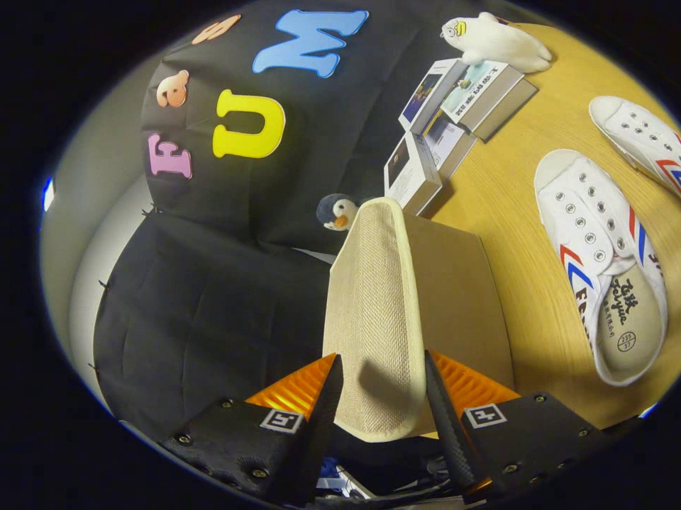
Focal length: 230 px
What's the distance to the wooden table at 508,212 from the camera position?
In this image, the depth of the wooden table at 508,212 is roughly 9.6 inches.

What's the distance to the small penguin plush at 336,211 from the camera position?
In this image, the depth of the small penguin plush at 336,211 is roughly 22.1 inches.

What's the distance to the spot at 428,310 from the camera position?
In this image, the depth of the spot at 428,310 is roughly 7.1 inches.

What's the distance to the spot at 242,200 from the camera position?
In this image, the depth of the spot at 242,200 is roughly 40.5 inches.

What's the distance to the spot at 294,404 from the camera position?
In this image, the depth of the spot at 294,404 is roughly 3.2 inches.

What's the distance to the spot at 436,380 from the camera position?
In this image, the depth of the spot at 436,380 is roughly 3.7 inches.

